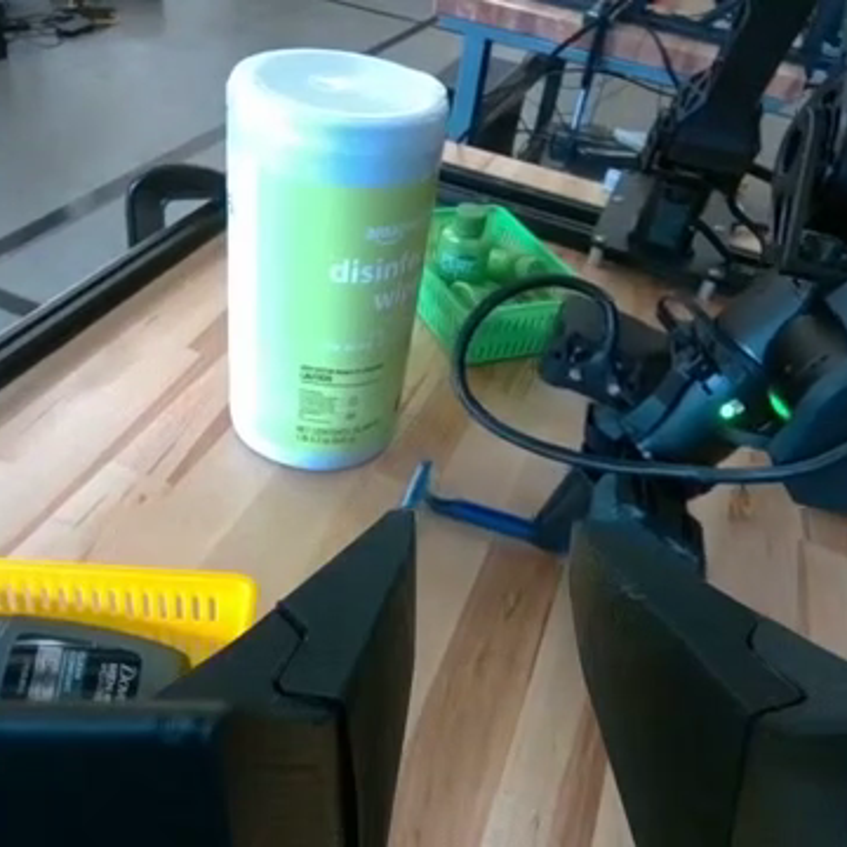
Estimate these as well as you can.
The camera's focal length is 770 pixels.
- Which way must the tall pale-green canister seen at (335, 114) move to reach the yellow tray seen at (177, 608), left or right?
= left
- If the yellow tray seen at (177, 608) is your reference, is the tall pale-green canister seen at (335, 114) up or down in this image?
= up
